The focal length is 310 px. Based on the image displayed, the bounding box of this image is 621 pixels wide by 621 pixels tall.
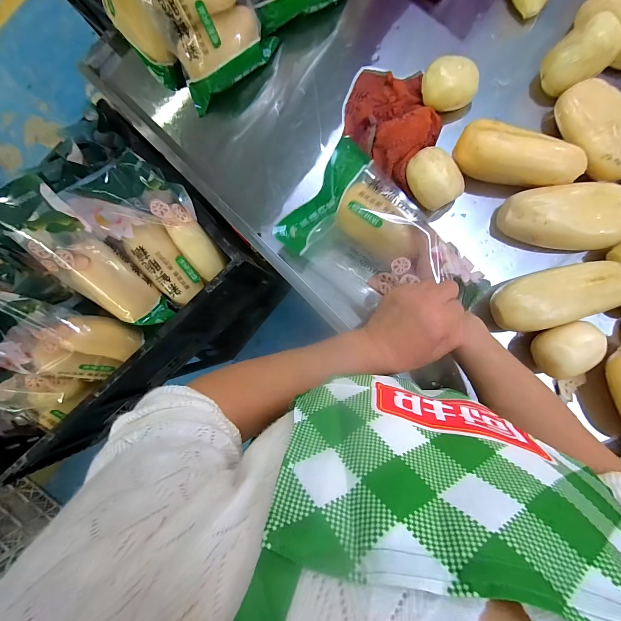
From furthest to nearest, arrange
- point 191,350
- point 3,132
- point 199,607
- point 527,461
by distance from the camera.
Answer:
1. point 3,132
2. point 191,350
3. point 527,461
4. point 199,607

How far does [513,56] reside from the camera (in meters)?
0.485

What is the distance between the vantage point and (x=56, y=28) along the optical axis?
173.9cm

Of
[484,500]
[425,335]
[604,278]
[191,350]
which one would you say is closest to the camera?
[484,500]

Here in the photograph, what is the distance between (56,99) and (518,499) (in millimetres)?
2553

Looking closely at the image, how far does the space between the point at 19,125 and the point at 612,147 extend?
97.75 inches

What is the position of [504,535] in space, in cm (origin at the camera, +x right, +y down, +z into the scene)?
(9.0, 10.5, 14.6)

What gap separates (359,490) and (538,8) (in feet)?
2.297

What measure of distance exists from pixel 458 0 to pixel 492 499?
0.706m

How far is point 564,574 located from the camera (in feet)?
0.439

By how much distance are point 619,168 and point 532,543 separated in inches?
19.66

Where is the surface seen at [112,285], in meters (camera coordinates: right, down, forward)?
(-0.308, -0.039, 0.485)

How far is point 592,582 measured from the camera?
0.437ft

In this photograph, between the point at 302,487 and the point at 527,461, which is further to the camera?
the point at 527,461

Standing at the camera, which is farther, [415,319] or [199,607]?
[415,319]

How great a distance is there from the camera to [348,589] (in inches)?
5.20

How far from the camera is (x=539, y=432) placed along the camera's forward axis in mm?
308

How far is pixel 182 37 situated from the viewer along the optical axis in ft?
1.540

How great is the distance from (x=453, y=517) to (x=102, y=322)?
1.890 ft

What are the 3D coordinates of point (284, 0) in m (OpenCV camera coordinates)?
(-0.041, -0.495, 0.499)

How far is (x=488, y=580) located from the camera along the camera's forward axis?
126 millimetres

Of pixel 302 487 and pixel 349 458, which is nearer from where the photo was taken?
pixel 302 487

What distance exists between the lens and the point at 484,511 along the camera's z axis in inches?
6.23
